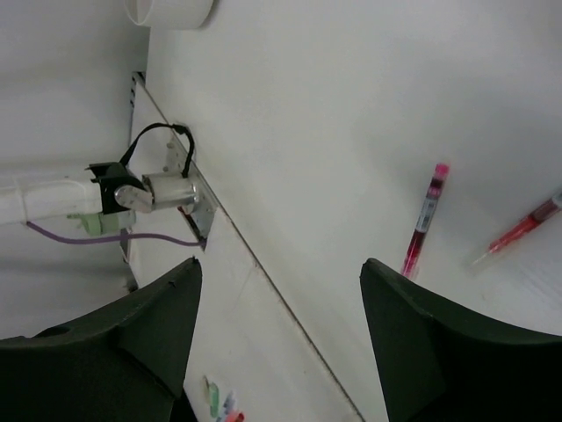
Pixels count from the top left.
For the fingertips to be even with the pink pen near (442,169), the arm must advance 12.8 centimetres.
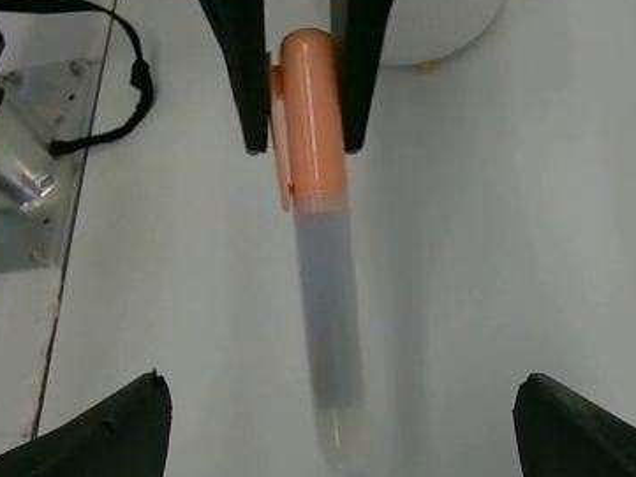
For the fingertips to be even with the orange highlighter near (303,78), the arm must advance 7.1 centimetres.
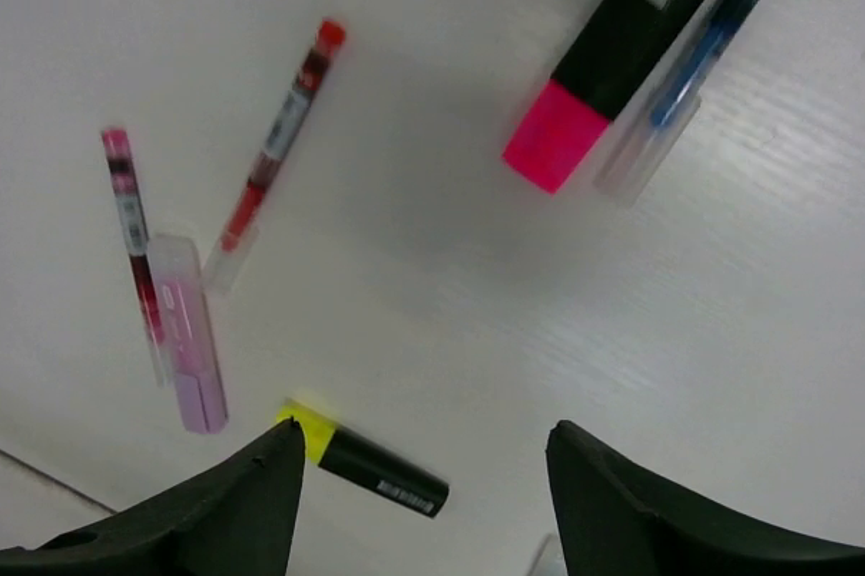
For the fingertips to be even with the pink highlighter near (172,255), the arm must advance 13.7 centimetres.
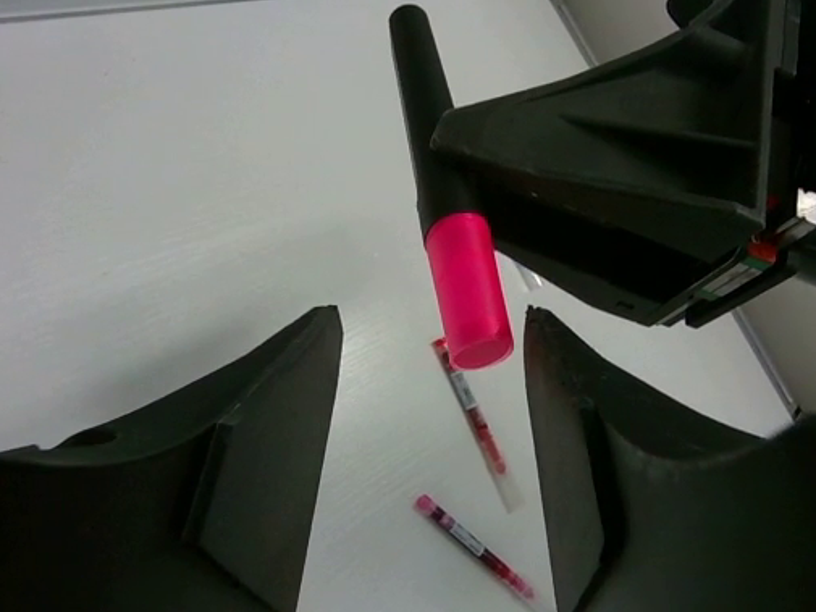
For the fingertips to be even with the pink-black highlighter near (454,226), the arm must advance 2.1 centimetres.
